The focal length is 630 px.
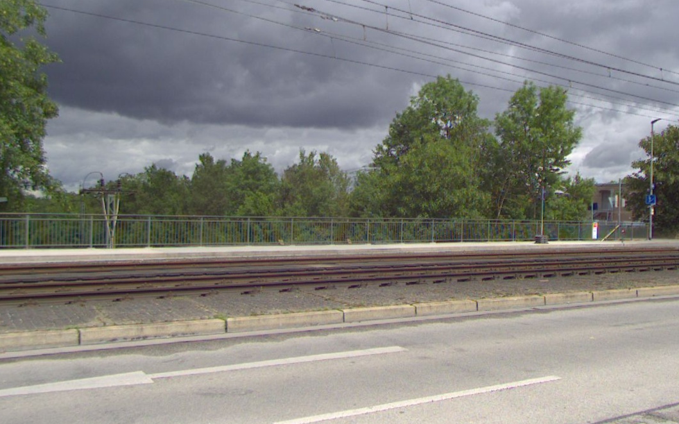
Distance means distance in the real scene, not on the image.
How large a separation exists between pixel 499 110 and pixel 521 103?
212 cm

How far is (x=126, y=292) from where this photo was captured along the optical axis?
1028 cm

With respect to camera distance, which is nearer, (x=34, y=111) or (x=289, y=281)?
(x=289, y=281)

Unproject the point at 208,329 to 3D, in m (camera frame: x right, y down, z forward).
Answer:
(-1.69, 1.46, 8.19)

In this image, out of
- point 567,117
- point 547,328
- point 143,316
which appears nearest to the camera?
point 143,316

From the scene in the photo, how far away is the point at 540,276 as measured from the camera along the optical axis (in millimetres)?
13992

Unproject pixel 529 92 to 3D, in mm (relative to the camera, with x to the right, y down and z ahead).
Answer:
(11788, -7090, 39174)

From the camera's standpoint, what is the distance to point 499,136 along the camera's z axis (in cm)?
4297

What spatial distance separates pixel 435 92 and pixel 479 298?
3696cm

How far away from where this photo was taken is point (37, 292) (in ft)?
31.7

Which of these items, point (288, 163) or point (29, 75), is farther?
point (288, 163)

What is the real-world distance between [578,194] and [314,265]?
32.2m

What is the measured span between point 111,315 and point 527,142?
115 feet

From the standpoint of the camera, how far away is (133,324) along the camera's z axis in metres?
7.77

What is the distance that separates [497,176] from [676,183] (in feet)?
59.9

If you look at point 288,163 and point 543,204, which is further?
point 288,163

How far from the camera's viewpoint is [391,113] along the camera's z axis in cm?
5266

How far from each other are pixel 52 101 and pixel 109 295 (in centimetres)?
1688

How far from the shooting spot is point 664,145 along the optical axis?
5049 centimetres

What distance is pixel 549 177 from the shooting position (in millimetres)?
41405

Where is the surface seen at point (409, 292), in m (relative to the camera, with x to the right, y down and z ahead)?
(1.19, 1.33, 10.80)

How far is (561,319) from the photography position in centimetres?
928

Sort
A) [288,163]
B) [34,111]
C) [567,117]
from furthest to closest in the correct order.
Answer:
[288,163], [567,117], [34,111]
